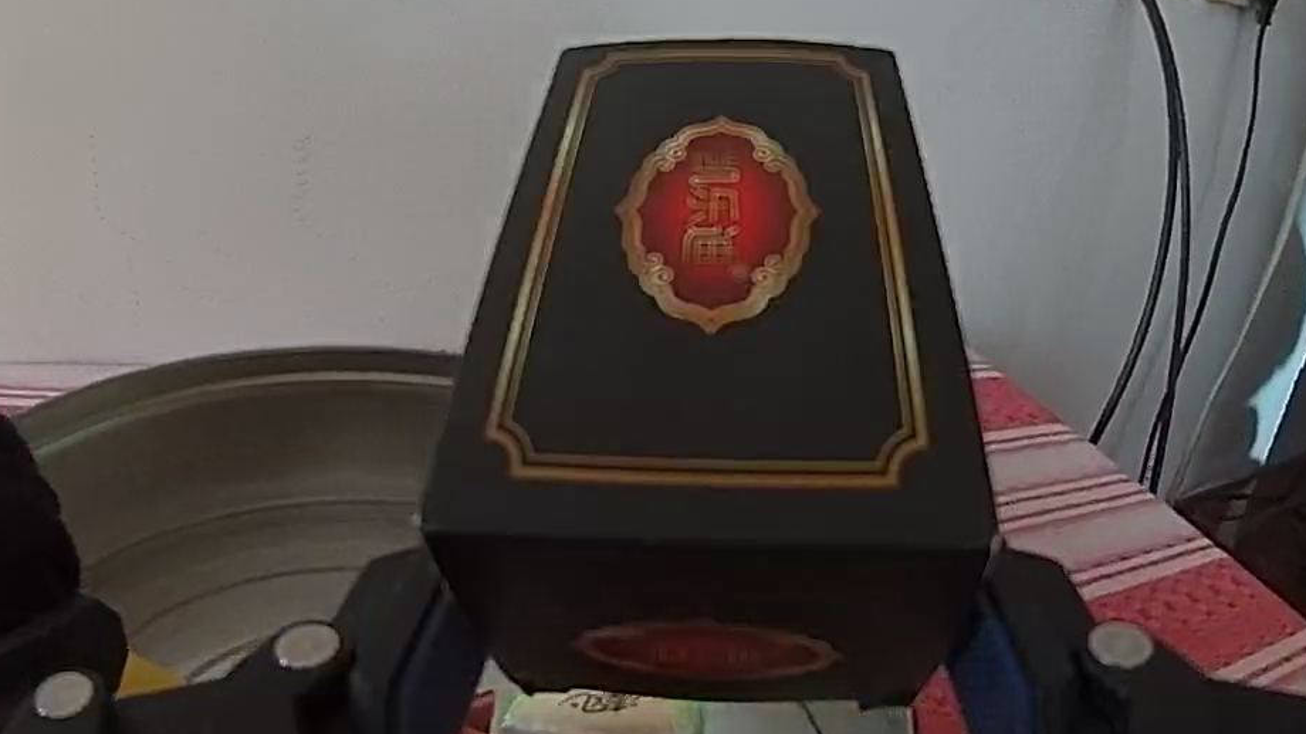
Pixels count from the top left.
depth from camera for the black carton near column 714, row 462 8.4 cm
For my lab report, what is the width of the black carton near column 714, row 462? 5.5 cm
